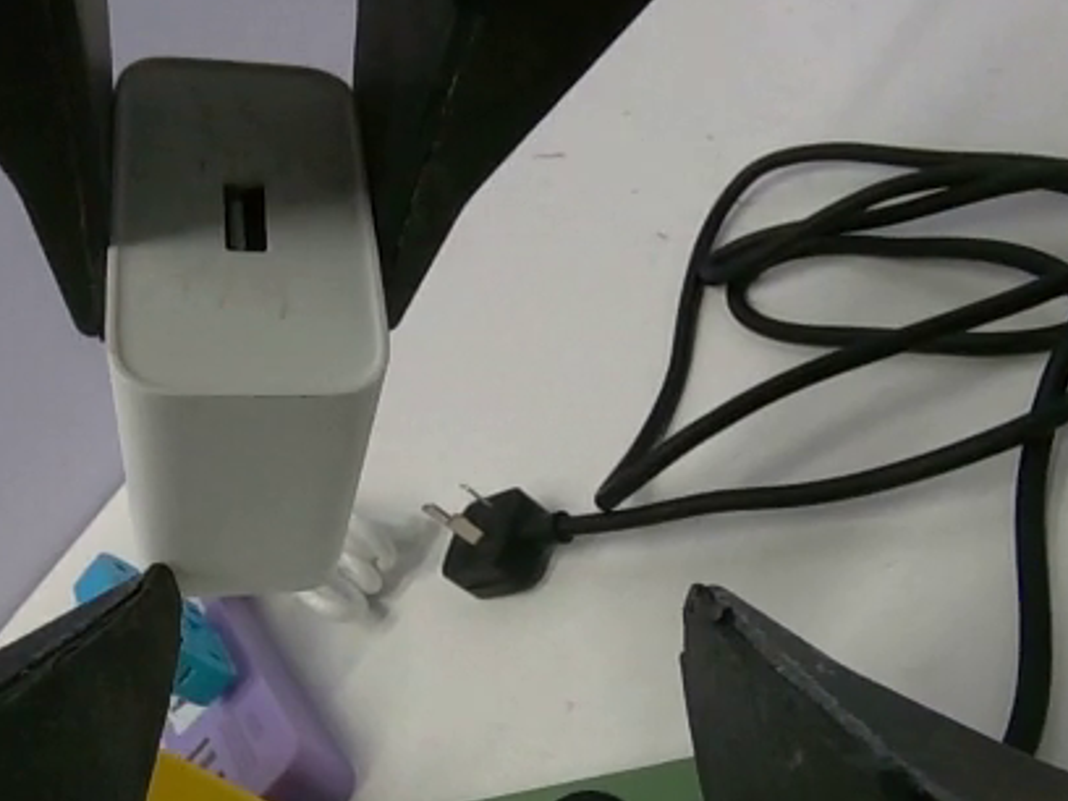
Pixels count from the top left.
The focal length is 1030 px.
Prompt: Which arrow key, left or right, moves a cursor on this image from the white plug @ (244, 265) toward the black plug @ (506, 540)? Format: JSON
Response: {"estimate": "right"}

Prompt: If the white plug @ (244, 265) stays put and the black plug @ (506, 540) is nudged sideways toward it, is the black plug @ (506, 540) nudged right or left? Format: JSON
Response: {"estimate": "left"}

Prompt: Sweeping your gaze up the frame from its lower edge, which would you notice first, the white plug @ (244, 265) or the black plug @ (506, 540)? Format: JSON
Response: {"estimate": "the black plug"}

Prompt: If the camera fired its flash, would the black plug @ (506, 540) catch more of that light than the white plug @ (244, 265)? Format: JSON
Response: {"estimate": "no"}

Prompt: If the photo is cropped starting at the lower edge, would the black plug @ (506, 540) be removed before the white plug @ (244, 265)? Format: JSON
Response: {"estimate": "yes"}

